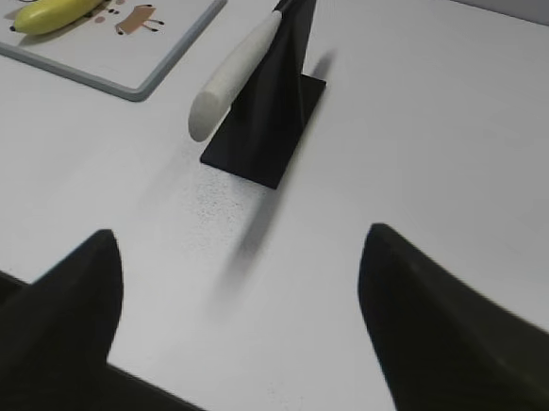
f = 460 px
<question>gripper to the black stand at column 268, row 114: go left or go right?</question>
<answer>Right, I think.</answer>
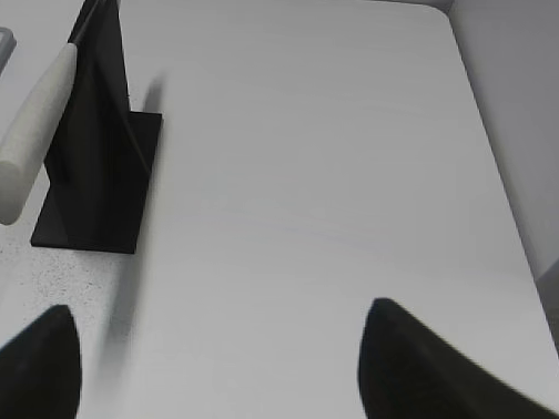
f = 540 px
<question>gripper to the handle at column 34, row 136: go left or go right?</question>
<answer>Left, I think.</answer>
